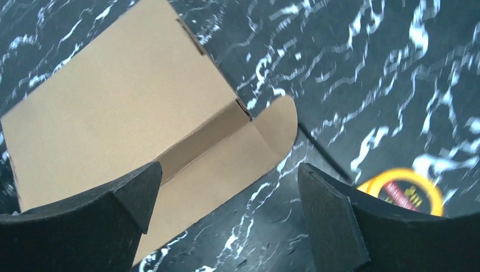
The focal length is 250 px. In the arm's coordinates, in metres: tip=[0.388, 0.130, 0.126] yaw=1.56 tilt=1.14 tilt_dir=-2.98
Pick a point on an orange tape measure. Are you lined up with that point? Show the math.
Orange tape measure: at (382, 183)
Going straight down, the gripper lands at: (270, 179)
Error right in the picture: about 0.103 m
Error up in the picture: about -0.008 m
Picture right, in the arm's axes = (cos(yaw), sin(yaw)) = (cos(1.56), sin(1.56)) = (0.011, 1.000)
Picture up, in the arm's axes = (-sin(yaw), cos(yaw)) = (-1.000, 0.011)
Move = error right * picture right + error up * picture up = 0.103 * (0.011, 1.000) + (-0.008) * (-1.000, 0.011) = (0.009, 0.103) m
New position = tip + move = (0.388, 0.130) + (0.009, 0.103) = (0.397, 0.233) m
Length of the move = sqrt(0.009^2 + 0.103^2) = 0.103 m
Lined up (within 0.02 m)? 0.103 >= 0.02, so no
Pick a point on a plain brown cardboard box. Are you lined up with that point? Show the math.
Plain brown cardboard box: at (138, 105)
Going straight down, the gripper lands at: (270, 179)
Error right in the picture: about -0.119 m
Error up in the picture: about 0.075 m
Picture right, in the arm's axes = (cos(yaw), sin(yaw)) = (cos(1.56), sin(1.56)) = (0.011, 1.000)
Picture up, in the arm's axes = (-sin(yaw), cos(yaw)) = (-1.000, 0.011)
Move = error right * picture right + error up * picture up = -0.119 * (0.011, 1.000) + 0.075 * (-1.000, 0.011) = (-0.076, -0.118) m
New position = tip + move = (0.388, 0.130) + (-0.076, -0.118) = (0.312, 0.012) m
Length of the move = sqrt((-0.076)^2 + (-0.118)^2) = 0.140 m
Lined up (within 0.02 m)? 0.140 >= 0.02, so no
